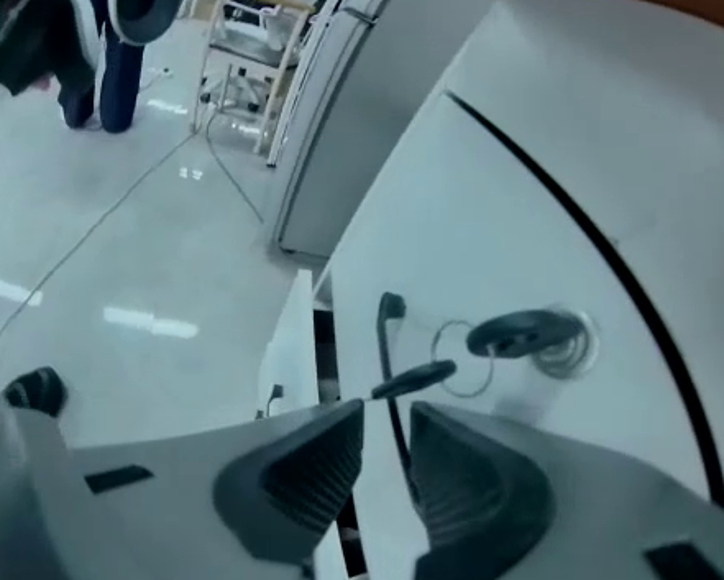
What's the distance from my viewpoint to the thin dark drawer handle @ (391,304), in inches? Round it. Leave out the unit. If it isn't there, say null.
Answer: 5
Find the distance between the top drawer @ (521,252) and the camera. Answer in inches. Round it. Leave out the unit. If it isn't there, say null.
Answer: 3
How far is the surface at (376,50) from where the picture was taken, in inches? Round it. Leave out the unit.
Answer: 14
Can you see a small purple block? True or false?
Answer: false
